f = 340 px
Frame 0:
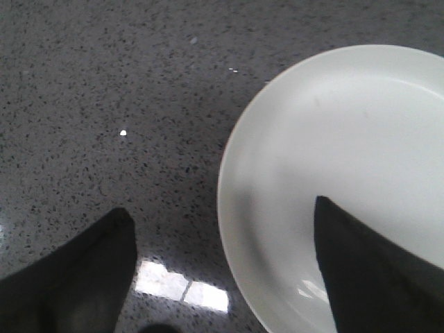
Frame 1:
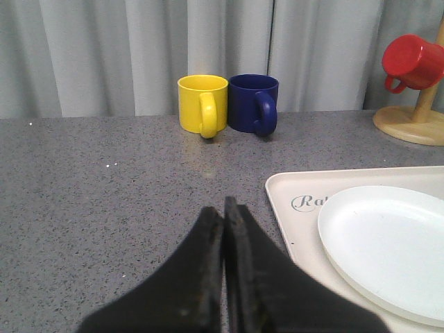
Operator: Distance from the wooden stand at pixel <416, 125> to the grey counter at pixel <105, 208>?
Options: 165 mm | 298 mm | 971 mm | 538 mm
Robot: 538 mm
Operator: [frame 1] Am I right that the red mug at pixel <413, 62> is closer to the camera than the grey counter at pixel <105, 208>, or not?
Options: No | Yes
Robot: No
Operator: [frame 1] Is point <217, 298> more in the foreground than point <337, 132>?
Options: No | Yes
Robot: Yes
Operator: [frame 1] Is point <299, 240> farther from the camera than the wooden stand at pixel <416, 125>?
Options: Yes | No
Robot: No
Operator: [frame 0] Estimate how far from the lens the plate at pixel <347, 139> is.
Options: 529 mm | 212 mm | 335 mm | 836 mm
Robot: 212 mm
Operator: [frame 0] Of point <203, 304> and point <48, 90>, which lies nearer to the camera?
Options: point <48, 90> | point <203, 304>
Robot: point <203, 304>
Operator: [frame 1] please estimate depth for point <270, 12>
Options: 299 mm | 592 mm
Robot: 592 mm
